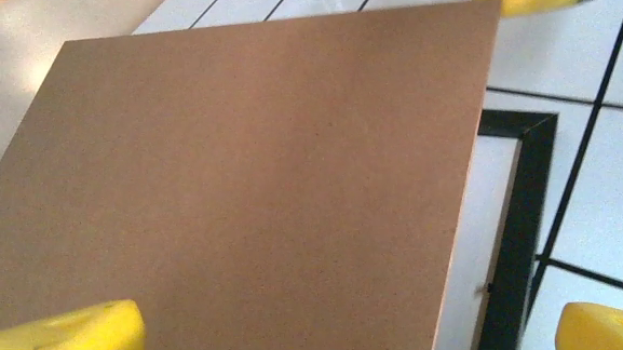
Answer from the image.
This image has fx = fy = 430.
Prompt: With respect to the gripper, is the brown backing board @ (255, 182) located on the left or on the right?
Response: left

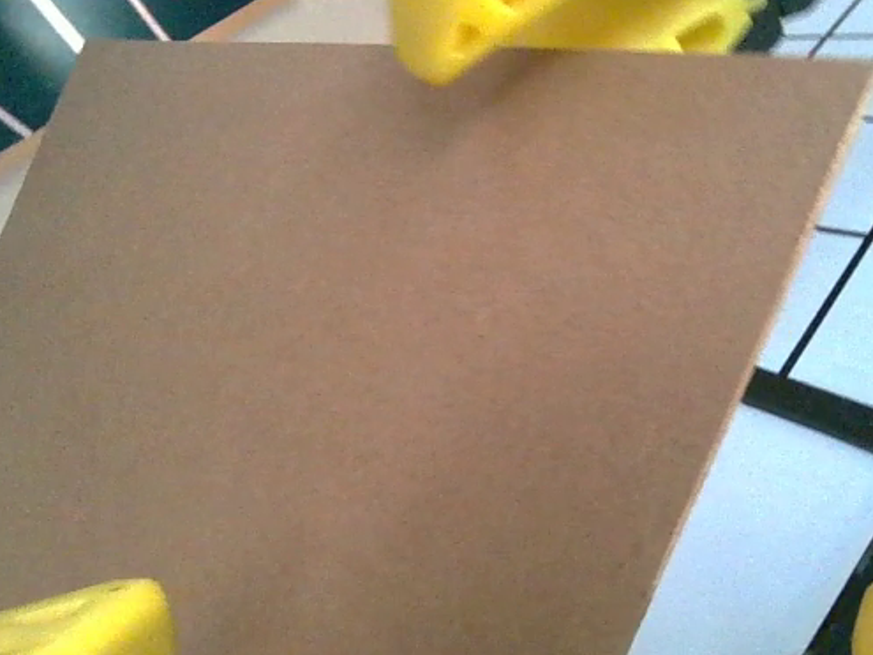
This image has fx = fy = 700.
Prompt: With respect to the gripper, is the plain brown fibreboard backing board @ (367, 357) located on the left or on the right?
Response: left

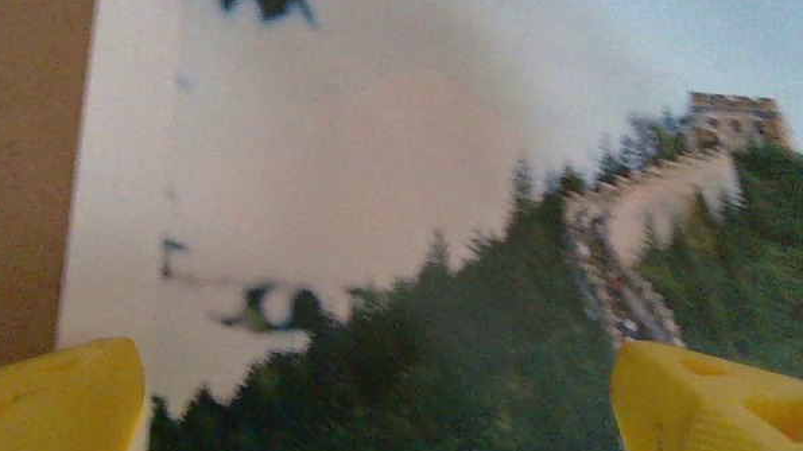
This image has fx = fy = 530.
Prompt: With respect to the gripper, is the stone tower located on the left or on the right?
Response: right

